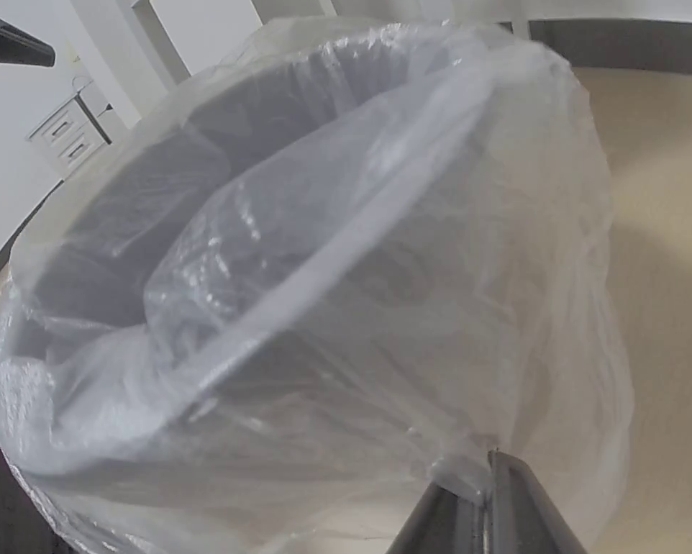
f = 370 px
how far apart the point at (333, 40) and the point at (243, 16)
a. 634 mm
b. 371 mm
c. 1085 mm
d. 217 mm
a
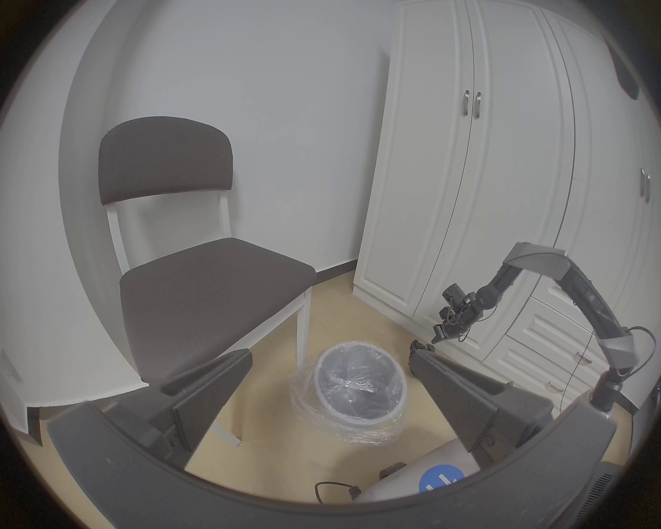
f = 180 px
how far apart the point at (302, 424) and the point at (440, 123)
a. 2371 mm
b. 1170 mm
b
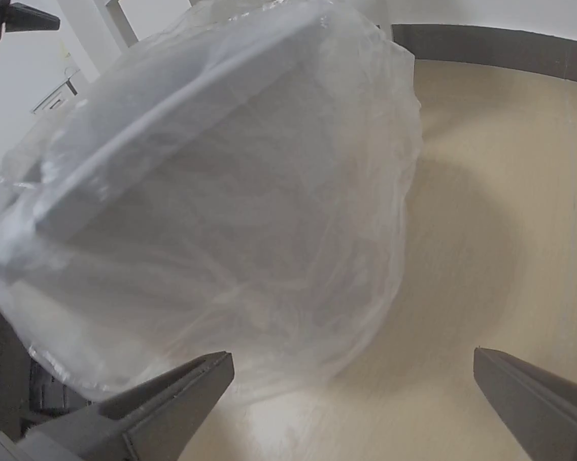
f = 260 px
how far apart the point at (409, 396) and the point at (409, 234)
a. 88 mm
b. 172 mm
b
